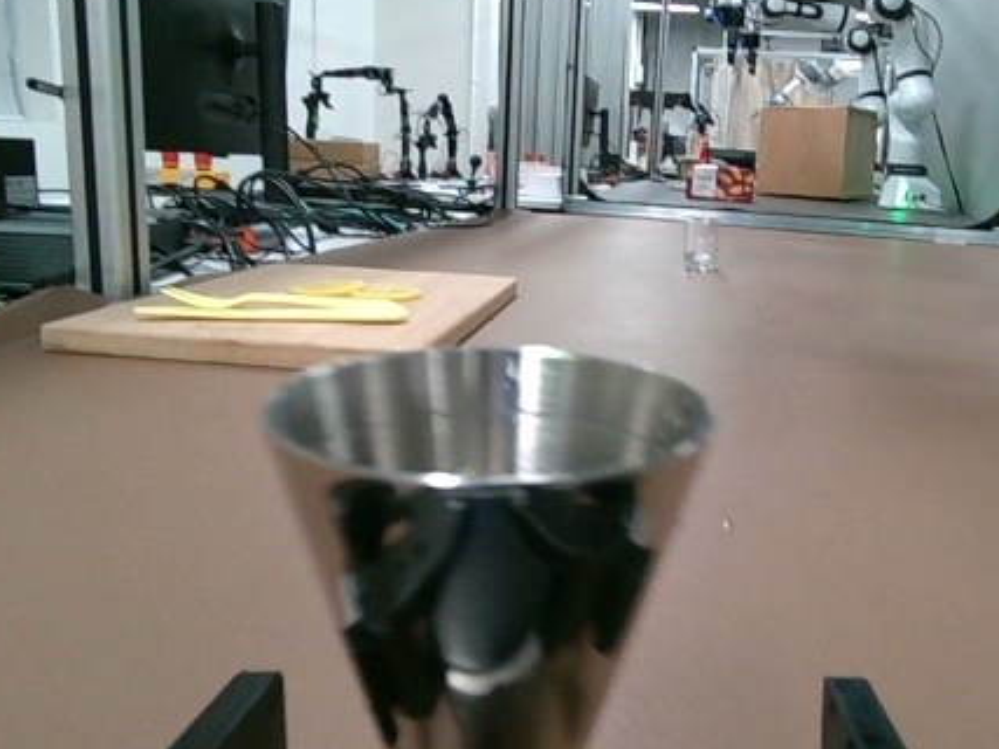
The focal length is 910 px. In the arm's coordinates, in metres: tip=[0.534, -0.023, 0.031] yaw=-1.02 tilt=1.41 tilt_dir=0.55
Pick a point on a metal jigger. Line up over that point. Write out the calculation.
Metal jigger: at (490, 497)
Spot straight below the gripper: (557, 692)
Gap right in the image ≈ -0.007 m
Gap up in the image ≈ -0.045 m (as if seen from straight overhead; perspective puts the point's pixel above the landing spot)
Image right, in the arm's axes = (cos(yaw), sin(yaw)) = (cos(-1.02), sin(-1.02)) = (0.523, -0.852)
Image up, in the arm's axes = (-sin(yaw), cos(yaw)) = (0.852, 0.523)
Move = gap right × image right + gap up × image up = -0.007 × (0.523, -0.852) + (-0.045) × (0.852, 0.523) = (-0.042, -0.018) m
New position = tip + move = (0.534, -0.023) + (-0.042, -0.018) = (0.492, -0.041) m
Distance to move = √((-0.042)² + (-0.018)²) = 0.046 m
Lined up to begin with (within 0.02 m)? 0.046 ≥ 0.02, so no
